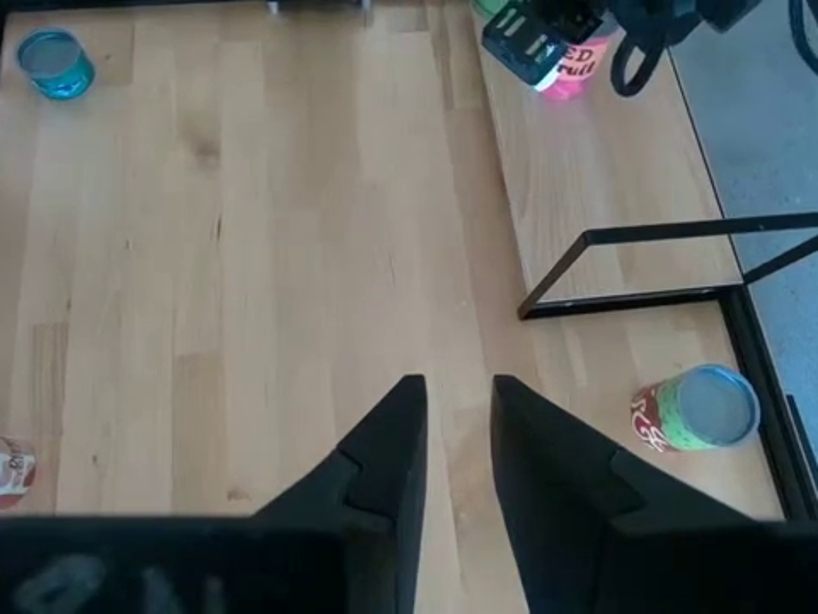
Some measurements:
In the left-right direction, the can at pixel <696, 410> is displaced from the claw by 0.22 m right.
The approach depth from the fingertips to the can at pixel <696, 410> is about 0.27 m.
In the end effector frame, the vertical misalignment between the approach axis and the can at pixel <696, 410> is 0.17 m down.
